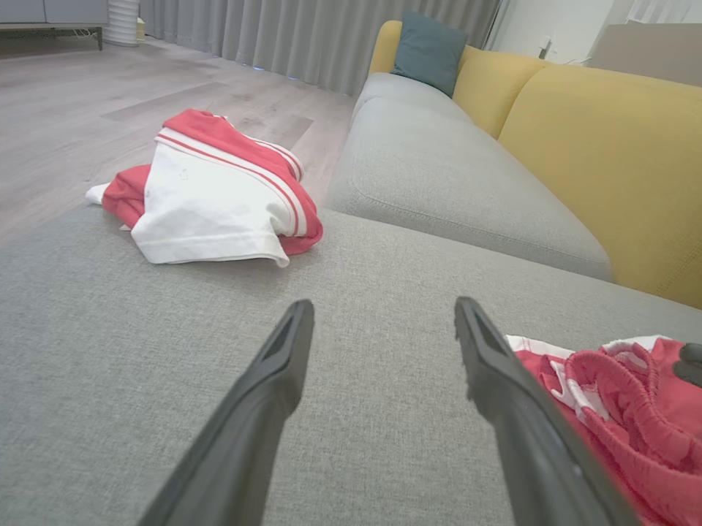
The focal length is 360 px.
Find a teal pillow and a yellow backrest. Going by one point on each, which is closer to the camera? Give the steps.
Teal pillow: at (431, 42), depth ≈ 238.7 cm
Yellow backrest: at (698, 174), depth ≈ 60.8 cm
Depths: 60.8 < 238.7
Closer: yellow backrest
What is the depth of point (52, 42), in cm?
211.7
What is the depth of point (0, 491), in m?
0.14
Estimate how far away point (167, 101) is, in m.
1.78
